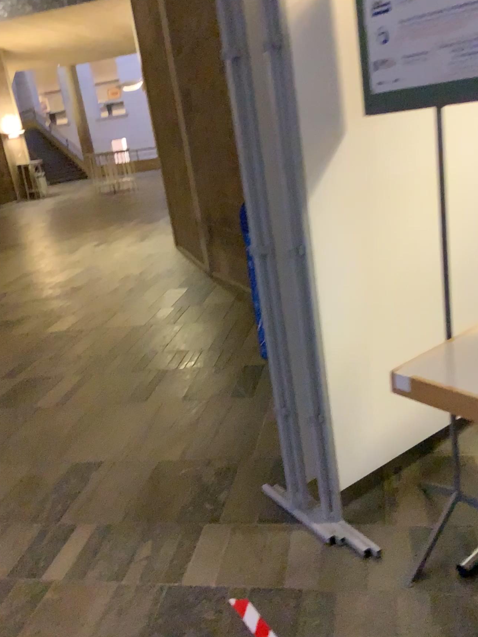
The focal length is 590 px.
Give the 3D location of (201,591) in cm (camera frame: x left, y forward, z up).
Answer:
(12, 191, -88)

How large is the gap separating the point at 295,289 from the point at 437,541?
98 cm

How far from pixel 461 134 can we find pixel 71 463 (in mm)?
2249

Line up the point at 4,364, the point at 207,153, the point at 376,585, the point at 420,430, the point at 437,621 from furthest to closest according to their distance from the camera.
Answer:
the point at 207,153 → the point at 4,364 → the point at 420,430 → the point at 376,585 → the point at 437,621

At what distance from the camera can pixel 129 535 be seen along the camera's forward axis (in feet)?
7.39

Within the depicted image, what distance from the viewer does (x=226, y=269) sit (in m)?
4.91

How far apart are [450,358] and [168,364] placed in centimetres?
244

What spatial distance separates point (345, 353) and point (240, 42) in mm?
1045

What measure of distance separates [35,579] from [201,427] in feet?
3.59

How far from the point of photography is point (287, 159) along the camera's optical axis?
1782mm

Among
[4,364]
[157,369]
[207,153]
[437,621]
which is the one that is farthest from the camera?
[207,153]

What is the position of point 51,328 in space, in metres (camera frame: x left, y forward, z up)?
(1.58, 4.98, -0.08)

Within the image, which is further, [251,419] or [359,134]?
[251,419]

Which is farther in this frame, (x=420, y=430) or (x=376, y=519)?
(x=420, y=430)

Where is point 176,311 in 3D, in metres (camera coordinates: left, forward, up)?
(0.50, 4.71, 0.06)

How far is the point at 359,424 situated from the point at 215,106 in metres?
3.34

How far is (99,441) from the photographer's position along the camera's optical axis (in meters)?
3.00

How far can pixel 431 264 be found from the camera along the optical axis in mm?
2159

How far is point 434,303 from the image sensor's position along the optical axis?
2.23 metres

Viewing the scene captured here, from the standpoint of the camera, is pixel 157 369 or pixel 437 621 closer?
pixel 437 621

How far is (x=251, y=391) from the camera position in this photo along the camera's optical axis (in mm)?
3308

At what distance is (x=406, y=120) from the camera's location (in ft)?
6.44

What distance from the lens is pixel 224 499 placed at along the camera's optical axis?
239 cm
